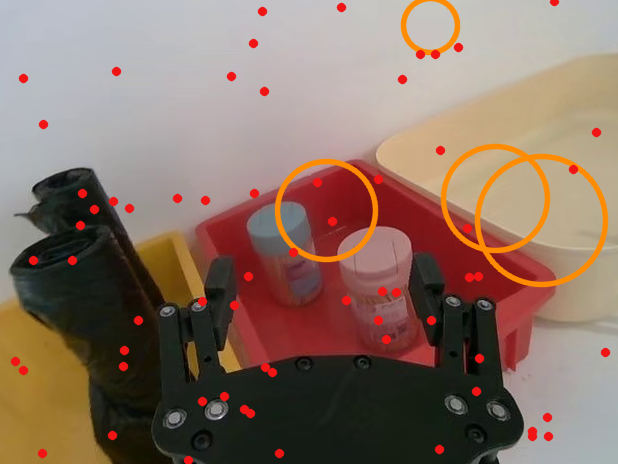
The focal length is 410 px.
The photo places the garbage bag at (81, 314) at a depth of 202 mm.
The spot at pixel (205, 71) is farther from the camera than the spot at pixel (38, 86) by 47 mm.
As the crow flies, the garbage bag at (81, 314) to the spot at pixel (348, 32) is 324 mm.
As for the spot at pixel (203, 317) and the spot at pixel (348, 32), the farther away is the spot at pixel (348, 32).
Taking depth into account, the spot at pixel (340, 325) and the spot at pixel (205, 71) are 238 mm apart.
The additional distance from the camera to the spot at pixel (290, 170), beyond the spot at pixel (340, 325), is 74 mm.
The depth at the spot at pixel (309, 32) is 365 mm.
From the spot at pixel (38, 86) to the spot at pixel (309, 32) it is 221 mm.
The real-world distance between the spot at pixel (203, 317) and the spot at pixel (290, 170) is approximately 277 mm.
